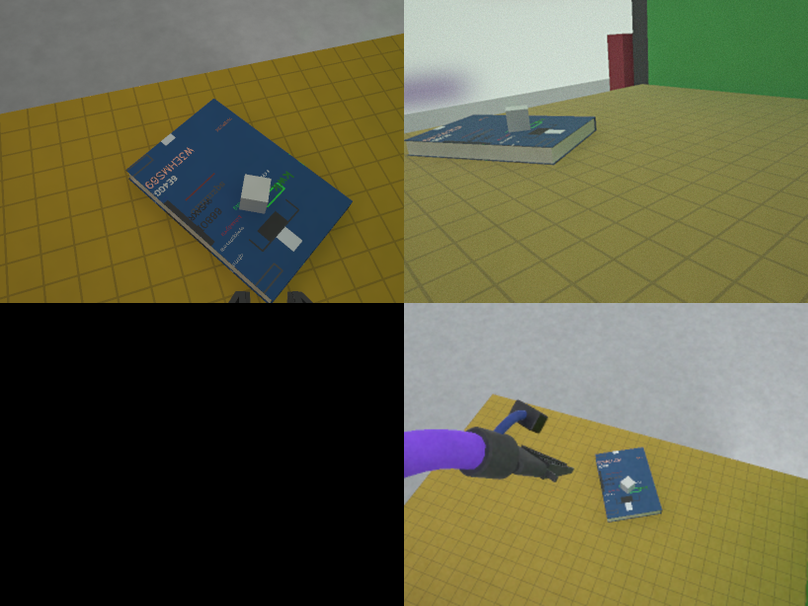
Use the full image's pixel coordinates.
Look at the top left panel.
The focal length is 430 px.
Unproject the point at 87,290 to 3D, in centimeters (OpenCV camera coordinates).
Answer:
(-11.0, 13.5, 43.4)

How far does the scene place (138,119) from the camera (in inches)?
21.46

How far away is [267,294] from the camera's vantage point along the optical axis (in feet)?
1.339

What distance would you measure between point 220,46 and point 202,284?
1.302 metres

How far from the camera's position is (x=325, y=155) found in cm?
51.5

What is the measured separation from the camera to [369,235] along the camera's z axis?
18.09 inches

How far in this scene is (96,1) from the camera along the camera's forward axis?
1.749 metres

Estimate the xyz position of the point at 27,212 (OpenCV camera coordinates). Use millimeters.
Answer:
(-185, 65, 479)

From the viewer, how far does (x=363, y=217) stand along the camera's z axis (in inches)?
18.53

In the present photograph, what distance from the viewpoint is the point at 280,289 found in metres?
0.410

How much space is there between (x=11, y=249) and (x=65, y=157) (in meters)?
0.114

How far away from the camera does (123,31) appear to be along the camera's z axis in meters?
1.660
